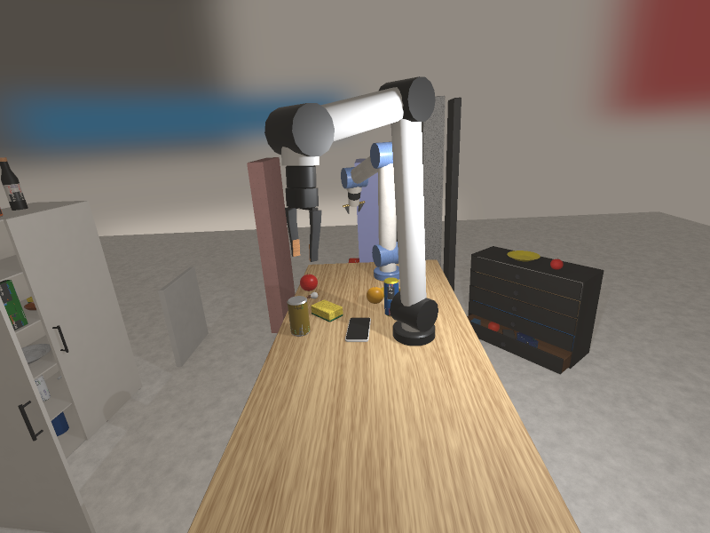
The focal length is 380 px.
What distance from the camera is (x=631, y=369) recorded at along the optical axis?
7.178 feet

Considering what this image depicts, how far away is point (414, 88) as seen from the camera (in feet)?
2.964

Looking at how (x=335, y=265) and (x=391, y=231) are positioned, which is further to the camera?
(x=335, y=265)

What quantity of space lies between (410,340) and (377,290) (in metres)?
0.326

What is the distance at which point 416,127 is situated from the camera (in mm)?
962

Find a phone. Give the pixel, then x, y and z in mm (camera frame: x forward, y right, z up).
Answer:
(358,330), at (1260, 10, -212)

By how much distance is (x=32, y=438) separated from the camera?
4.005 feet

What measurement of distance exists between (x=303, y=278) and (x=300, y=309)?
0.380 meters

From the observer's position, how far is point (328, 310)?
1.348 m

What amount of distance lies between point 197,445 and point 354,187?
146.5 cm

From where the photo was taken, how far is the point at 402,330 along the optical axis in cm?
119.1

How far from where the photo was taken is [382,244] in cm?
164.2

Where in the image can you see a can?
(298,315)

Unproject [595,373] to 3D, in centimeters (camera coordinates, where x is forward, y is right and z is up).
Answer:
(217.5, 138.6, -61.8)

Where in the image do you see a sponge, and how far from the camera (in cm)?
[327,310], 134.9 cm

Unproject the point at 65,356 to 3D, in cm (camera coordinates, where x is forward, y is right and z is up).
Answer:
(176.8, -136.0, -42.3)

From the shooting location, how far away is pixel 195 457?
1751 mm

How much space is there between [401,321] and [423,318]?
7.6 centimetres

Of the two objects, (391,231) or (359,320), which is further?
(391,231)

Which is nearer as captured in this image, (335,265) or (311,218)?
(311,218)
